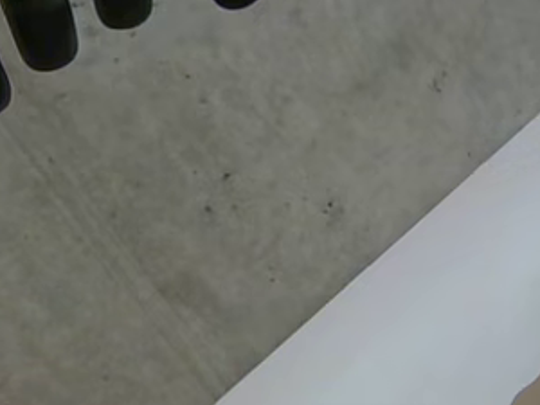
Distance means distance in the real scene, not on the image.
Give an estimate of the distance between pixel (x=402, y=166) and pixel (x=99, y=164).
Around 334 millimetres.

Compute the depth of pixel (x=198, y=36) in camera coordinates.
It's roughly 726 millimetres from the lens.

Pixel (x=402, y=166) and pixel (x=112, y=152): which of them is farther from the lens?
Farther: pixel (x=402, y=166)

